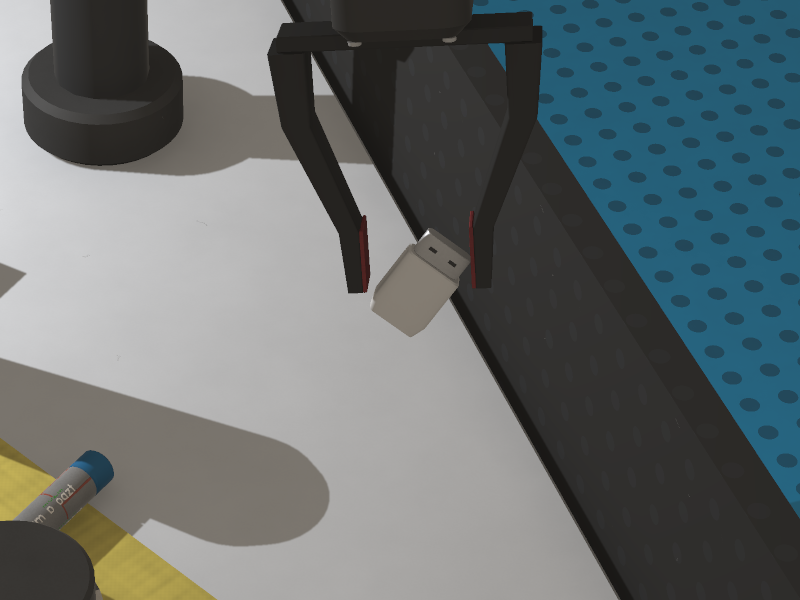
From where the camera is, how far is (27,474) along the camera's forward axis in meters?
1.240

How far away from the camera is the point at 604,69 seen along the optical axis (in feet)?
9.811

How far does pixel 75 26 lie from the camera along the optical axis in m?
1.396

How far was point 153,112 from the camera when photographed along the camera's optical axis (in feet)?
4.665

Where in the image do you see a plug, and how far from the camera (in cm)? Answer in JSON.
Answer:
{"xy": [419, 283], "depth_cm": 97.0}

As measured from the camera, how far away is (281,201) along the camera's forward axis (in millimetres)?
1415

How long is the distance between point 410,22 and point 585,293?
303 mm

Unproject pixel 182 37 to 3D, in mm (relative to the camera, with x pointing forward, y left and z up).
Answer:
(1535, 130, 157)

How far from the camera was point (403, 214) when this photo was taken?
1442 mm

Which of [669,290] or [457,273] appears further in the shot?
[669,290]

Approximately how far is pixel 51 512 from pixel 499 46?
74.23 inches

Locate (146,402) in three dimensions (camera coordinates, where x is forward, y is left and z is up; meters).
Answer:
(1.285, 0.127, -0.051)

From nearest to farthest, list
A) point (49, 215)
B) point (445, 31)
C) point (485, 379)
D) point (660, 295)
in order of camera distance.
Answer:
1. point (445, 31)
2. point (485, 379)
3. point (49, 215)
4. point (660, 295)

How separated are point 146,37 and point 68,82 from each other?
0.050 meters

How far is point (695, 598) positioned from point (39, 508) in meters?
0.307

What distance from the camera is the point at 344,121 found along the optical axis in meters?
1.475

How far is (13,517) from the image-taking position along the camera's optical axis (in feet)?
3.992

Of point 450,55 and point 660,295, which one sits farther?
point 660,295
